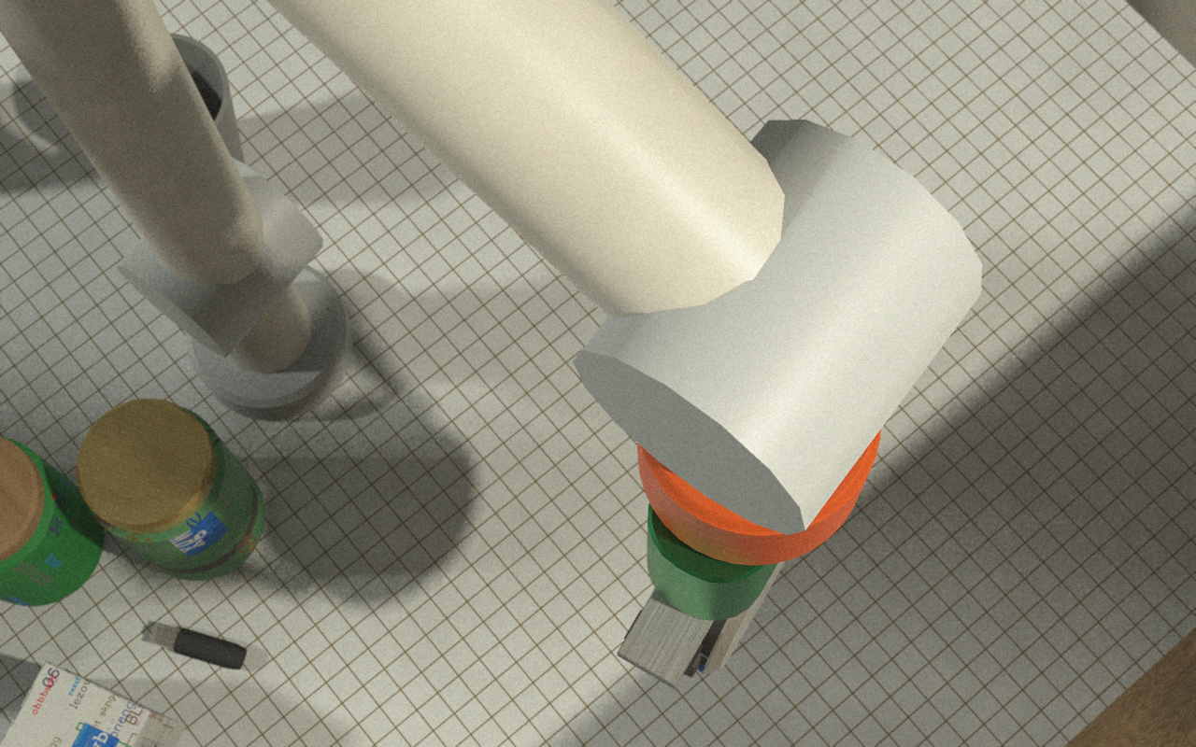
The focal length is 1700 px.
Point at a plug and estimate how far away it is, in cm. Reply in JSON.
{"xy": [199, 646], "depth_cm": 95.0}
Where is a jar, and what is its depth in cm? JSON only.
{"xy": [170, 489], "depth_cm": 84.9}
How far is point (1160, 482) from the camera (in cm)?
98.8
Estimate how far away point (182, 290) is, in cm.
82.9
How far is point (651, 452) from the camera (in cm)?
44.9
